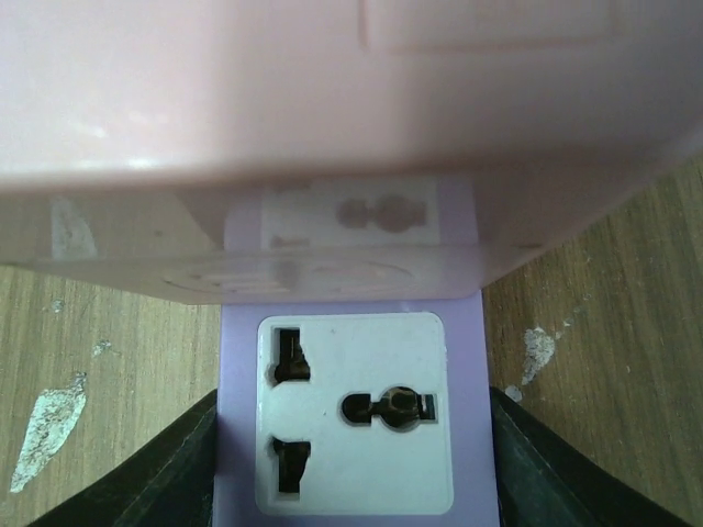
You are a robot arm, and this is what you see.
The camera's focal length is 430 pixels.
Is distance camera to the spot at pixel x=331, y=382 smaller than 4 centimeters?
no
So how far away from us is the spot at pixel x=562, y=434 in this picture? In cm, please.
10.0 centimeters or so.
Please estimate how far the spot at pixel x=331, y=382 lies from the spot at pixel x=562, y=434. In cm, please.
Around 6.1 centimeters, point to point.
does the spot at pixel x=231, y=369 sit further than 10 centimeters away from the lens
no
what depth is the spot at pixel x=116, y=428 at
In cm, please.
Its depth is about 10.9 centimeters.
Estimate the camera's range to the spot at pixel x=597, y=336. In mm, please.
About 104 millimeters.
